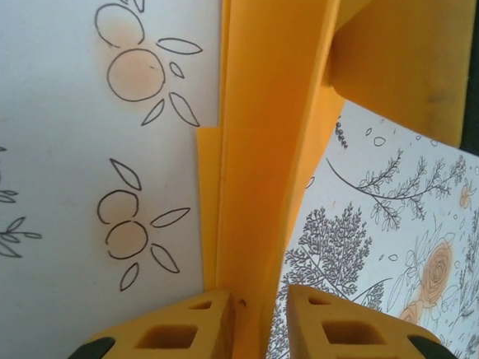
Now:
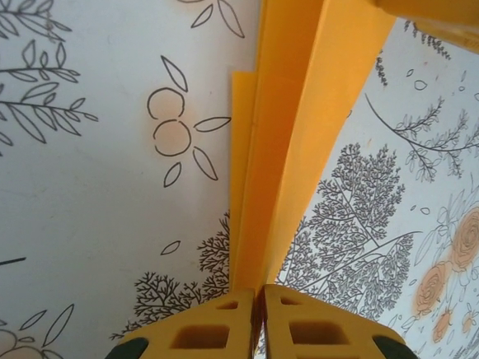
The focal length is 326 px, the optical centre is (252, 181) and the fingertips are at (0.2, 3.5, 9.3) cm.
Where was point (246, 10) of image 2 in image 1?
[202, 97]
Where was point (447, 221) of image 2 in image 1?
[414, 262]
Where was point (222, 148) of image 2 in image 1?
[182, 240]
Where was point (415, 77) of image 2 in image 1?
[373, 135]
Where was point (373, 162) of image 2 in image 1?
[339, 222]
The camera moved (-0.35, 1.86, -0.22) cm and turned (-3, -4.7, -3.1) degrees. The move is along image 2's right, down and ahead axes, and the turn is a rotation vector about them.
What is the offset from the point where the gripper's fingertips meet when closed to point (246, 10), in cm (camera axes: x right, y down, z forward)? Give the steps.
In image 1: (202, 97)
Lens distortion: small
Corrected for the turn = (202, 97) rotated by (3, 4.7, 3.1) degrees = (234, 77)
Parallax in y = 77 − 10 = 67 px
Pixels from centre = 77 − 181 = -104 px
Depth = (focal length × move down − pixels from centre × move ahead) ÷ parallax = (326 × 1.86 − (-104) × (-0.22)) ÷ 67 = (606.36 − 22.88) ÷ 67 = 583.48 ÷ 67 = 8.7 cm
Right of the camera = (x − centre x) × depth ÷ focal length = (246 − 252) × 8.7 ÷ 326 = -0.2 cm
Down from the camera = (y − centre y) × depth ÷ focal length = (10 − 181) × 8.7 ÷ 326 = -4.6 cm
Offset = (right, down, depth) − fingertips = (-0.2, -4.6, 8.7) − (0.2, 3.5, 9.3) = (-0.4, -8.1, -0.6) cm
Between the fingers? no
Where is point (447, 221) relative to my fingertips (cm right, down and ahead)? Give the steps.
In image 1: (414, 262)
Lens distortion: small
Corrected for the turn = (414, 262) rotated by (3, 4.7, 3.1) degrees = (442, 257)
Parallax in y = 257 − 221 = 36 px
Pixels from centre = 257 − 181 = 76 px
Depth = (focal length × move down − pixels from centre × move ahead) ÷ parallax = (326 × 1.86 − 76 × (-0.22)) ÷ 36 = (606.36 − (-16.72)) ÷ 36 = 623.08 ÷ 36 = 17.3 cm
Right of the camera = (x − centre x) × depth ÷ focal length = (447 − 252) × 17.3 ÷ 326 = 10.3 cm
Down from the camera = (y − centre y) × depth ÷ focal length = (221 − 181) × 17.3 ÷ 326 = 2.1 cm
Offset = (right, down, depth) − fingertips = (10.3, 2.1, 17.3) − (0.2, 3.5, 9.3) = (10.1, -1.4, 8.0) cm
Between the fingers? no
